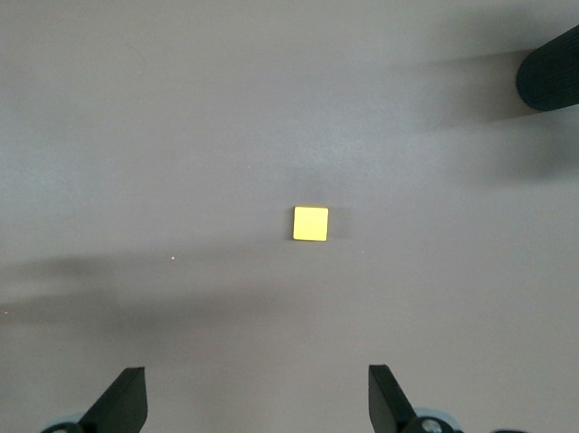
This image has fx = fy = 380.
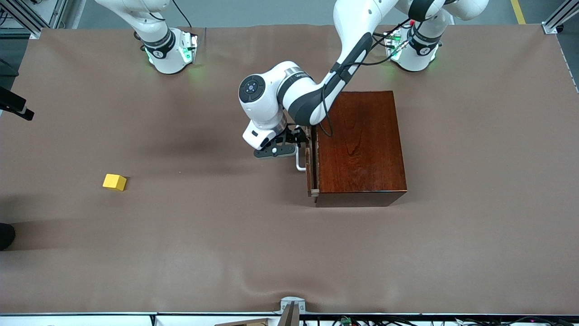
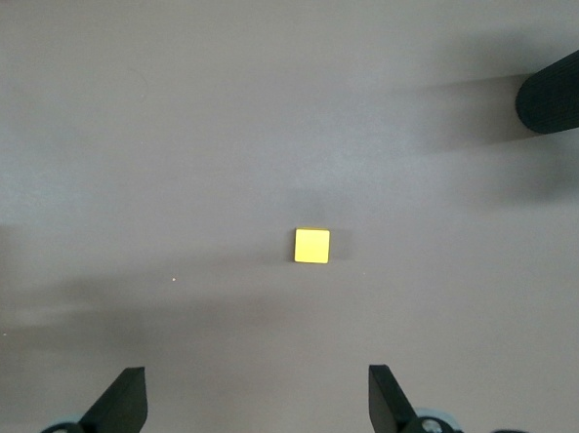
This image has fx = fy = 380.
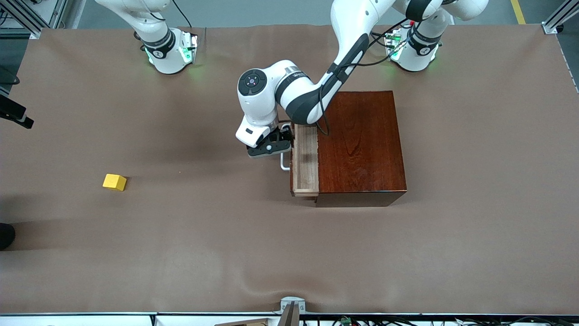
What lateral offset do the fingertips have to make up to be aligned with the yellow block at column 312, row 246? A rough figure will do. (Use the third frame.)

60 millimeters to the right

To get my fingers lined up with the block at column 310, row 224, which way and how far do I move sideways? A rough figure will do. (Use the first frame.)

57 millimeters to the right

